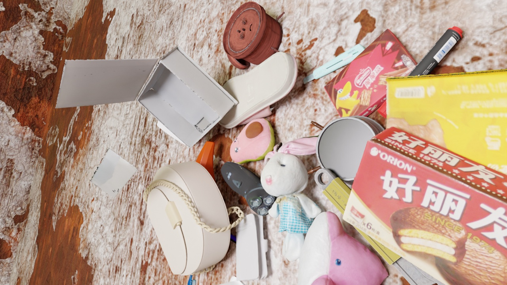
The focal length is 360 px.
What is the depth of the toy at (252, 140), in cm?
70.7
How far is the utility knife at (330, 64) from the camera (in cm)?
62.5
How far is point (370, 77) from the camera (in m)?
0.549
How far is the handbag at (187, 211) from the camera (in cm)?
72.8
